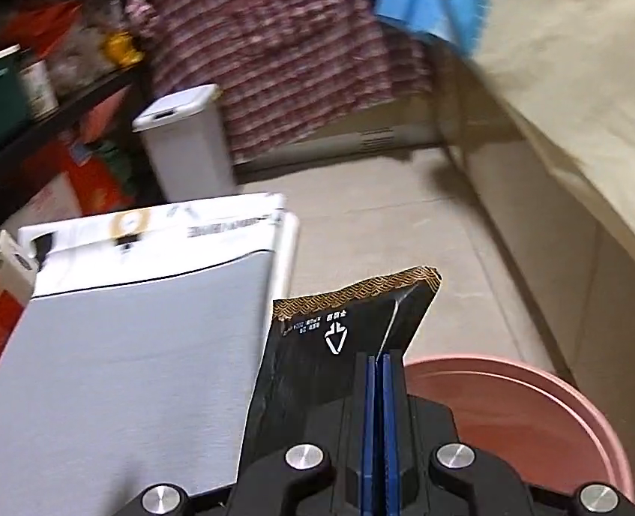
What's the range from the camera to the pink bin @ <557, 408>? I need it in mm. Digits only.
312

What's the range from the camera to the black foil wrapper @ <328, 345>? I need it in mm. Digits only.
144

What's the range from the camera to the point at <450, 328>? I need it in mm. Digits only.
766

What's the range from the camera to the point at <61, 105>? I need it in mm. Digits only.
854

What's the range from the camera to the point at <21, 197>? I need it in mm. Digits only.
781

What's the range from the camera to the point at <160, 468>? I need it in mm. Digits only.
283

